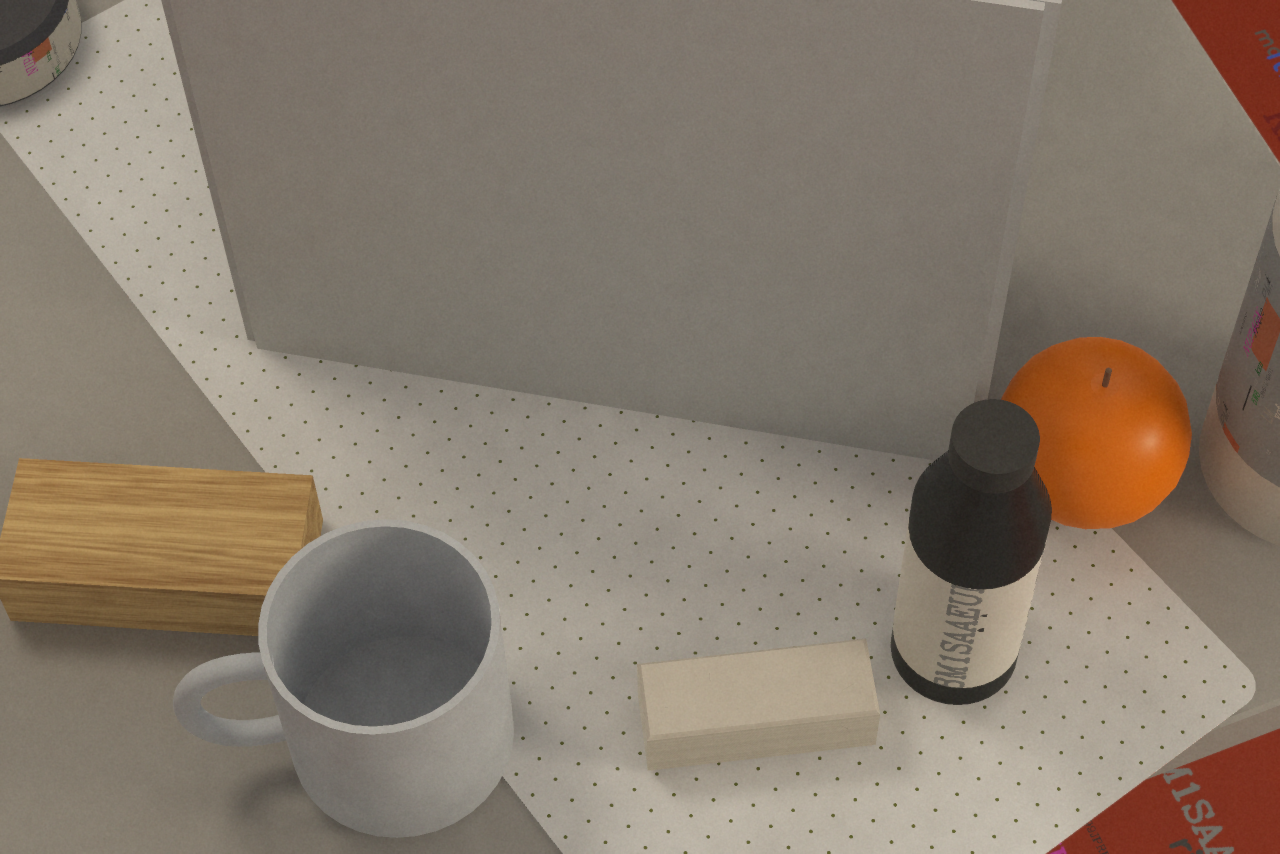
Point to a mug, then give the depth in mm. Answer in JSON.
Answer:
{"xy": [376, 663], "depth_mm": 1008}

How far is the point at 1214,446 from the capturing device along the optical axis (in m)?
1.03

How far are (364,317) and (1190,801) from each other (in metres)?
0.81

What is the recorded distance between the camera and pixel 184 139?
1.15m

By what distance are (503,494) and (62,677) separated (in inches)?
7.43

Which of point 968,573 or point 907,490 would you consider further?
point 907,490

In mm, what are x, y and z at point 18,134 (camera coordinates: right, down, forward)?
(-277, -131, 1155)

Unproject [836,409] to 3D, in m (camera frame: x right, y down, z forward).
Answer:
(0.079, -0.007, 1.041)

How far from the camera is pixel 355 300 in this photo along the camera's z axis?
1.04m

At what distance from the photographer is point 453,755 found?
36.65 inches

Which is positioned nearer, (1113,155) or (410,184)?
(410,184)

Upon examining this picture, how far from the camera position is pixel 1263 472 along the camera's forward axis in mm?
1004

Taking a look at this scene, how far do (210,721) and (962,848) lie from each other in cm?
28.4

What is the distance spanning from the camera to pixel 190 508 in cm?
101.0

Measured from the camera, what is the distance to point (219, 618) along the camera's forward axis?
100.9 cm

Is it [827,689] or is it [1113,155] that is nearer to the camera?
[827,689]

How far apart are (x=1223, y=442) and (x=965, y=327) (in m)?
0.12

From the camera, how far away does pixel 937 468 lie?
2.975ft
